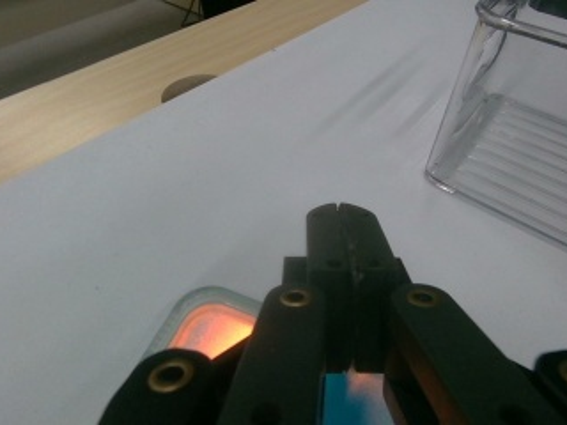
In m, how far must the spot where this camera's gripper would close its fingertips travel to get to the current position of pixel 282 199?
0.053

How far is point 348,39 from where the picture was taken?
0.255m

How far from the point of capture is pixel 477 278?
13.8 cm

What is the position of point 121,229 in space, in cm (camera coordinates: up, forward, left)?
(-0.6, 14.8, 6.1)

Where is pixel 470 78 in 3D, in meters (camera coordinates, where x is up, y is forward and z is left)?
(0.049, 0.137, -0.068)

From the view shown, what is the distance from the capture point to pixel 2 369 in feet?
0.374

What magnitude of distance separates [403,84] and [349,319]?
0.193 m

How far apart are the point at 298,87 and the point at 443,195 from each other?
10.1cm

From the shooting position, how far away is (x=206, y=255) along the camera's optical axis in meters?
0.142

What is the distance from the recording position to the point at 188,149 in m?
0.179

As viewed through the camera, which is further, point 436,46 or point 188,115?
point 436,46

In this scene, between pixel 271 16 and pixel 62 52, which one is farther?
pixel 62 52

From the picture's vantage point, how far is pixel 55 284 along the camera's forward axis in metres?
0.132

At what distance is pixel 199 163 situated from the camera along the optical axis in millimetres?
173

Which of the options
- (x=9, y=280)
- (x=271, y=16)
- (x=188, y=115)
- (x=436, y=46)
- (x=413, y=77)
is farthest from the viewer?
(x=271, y=16)

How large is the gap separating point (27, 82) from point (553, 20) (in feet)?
5.313

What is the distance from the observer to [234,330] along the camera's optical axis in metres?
0.123

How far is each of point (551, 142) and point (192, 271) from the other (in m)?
0.185

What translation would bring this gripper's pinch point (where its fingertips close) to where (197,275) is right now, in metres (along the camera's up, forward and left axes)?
(-0.016, 0.025, 0.045)

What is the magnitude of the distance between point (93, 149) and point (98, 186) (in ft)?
0.084

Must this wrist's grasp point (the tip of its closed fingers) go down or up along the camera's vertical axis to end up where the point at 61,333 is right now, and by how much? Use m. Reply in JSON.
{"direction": "down", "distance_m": 0.031}

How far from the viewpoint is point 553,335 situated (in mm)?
124

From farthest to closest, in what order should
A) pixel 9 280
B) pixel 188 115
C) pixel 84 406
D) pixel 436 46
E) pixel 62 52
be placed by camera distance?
pixel 62 52, pixel 436 46, pixel 188 115, pixel 9 280, pixel 84 406

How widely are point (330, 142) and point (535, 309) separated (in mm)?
109

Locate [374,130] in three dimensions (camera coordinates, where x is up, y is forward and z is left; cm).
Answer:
(4.2, 19.2, -4.6)

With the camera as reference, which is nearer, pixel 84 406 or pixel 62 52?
pixel 84 406

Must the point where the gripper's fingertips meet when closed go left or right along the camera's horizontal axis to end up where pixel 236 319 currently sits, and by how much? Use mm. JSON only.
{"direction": "left", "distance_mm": 30}
